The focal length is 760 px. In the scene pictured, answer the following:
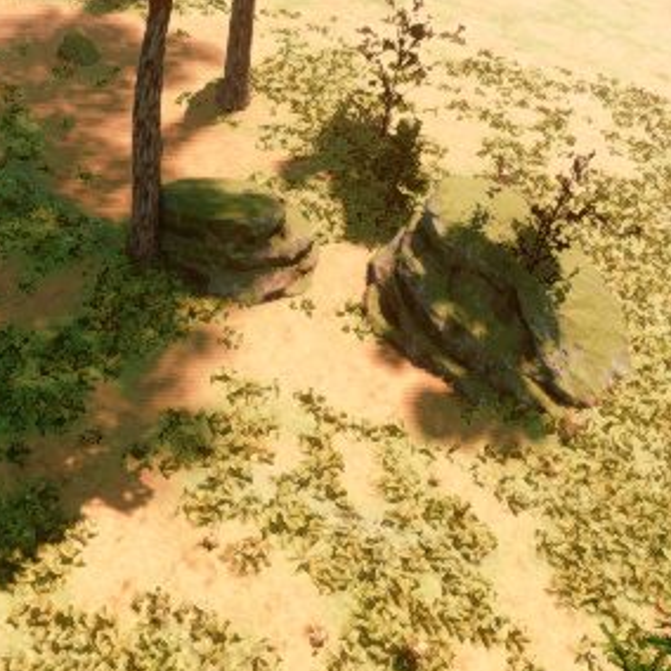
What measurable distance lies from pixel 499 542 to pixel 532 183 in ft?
48.7

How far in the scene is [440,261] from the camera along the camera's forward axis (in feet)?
70.3

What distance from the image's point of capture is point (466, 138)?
30.2m

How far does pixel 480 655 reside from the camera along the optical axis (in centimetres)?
1650

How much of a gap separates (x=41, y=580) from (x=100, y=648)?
5.98ft

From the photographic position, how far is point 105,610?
14998 mm

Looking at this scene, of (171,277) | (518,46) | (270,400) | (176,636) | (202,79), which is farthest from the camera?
(518,46)

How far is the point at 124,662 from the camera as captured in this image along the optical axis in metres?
14.4

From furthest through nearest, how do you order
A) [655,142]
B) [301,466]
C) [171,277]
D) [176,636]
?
1. [655,142]
2. [171,277]
3. [301,466]
4. [176,636]

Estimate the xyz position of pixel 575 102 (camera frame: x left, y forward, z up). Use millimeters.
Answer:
(-10742, 33919, 10637)

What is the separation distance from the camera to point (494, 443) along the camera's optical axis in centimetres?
2067

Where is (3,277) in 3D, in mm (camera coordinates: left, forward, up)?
(9369, 20548, 1664)

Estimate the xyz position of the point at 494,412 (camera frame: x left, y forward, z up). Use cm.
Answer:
(-418, 2128, -189)

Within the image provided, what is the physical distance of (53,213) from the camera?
74.1 ft

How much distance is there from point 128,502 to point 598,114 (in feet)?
87.9

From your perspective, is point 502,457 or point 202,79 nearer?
point 502,457

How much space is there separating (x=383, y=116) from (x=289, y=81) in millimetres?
4484

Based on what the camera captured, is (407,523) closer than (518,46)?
Yes

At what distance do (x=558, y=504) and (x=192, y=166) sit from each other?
15.9 metres

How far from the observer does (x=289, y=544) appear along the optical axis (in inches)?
657

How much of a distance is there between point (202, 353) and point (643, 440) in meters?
11.9

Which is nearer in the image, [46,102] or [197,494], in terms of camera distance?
[197,494]

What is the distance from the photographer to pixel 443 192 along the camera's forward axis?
2201 centimetres
